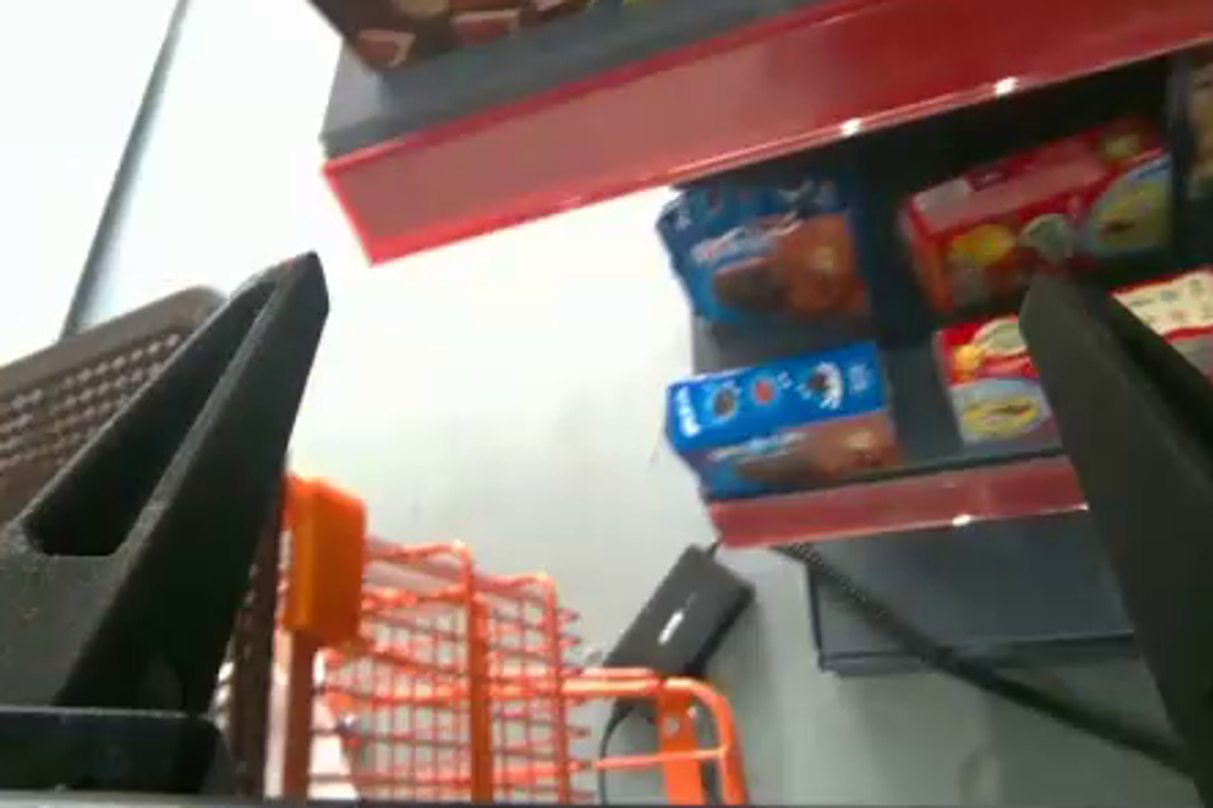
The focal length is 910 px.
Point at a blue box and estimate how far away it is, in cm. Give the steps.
Location: (781, 425)
Opposite edges: (675, 447), (887, 405)
Apparent size = sqrt((887 - 675)^2 + (447 - 405)^2) = 216 px
Physical size: about 11.9 cm
Depth = focal length * physical size / apparent size = 910 * 11.9 / 216 = 50.1 cm
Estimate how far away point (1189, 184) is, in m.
0.496
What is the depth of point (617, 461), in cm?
118.1
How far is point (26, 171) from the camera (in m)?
1.626
